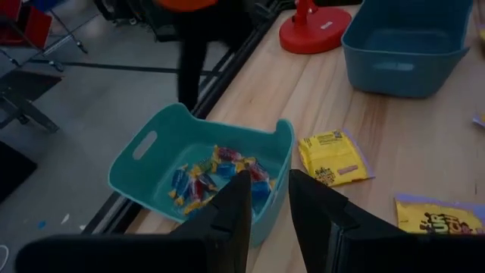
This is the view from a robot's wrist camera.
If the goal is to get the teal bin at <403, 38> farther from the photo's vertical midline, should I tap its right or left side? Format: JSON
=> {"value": "left"}
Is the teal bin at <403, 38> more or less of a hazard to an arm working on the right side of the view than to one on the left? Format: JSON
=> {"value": "more"}
